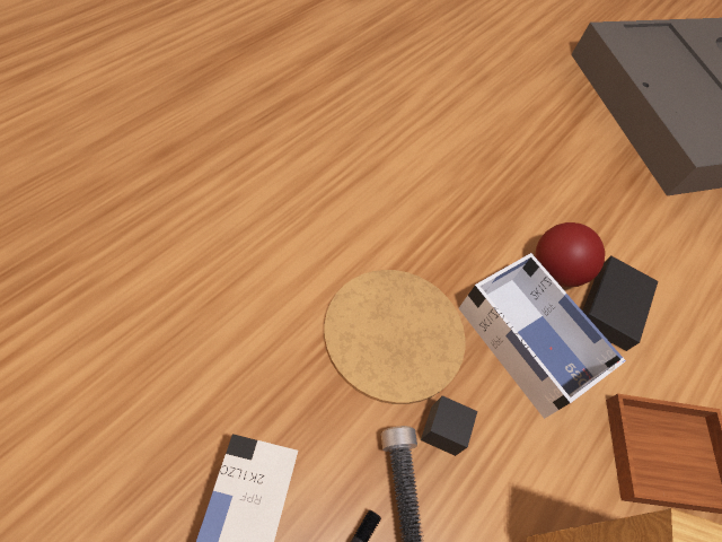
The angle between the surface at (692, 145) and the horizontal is 0 deg.
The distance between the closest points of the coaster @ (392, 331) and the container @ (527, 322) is 0.4 cm.
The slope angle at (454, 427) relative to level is 0 deg.
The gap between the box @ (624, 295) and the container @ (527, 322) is 1.7 cm.
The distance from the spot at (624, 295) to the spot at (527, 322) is 6.8 cm.
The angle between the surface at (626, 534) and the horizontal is 90 deg.
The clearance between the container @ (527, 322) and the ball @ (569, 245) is 1.0 cm.
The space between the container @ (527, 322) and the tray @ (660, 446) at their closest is 1.2 cm.
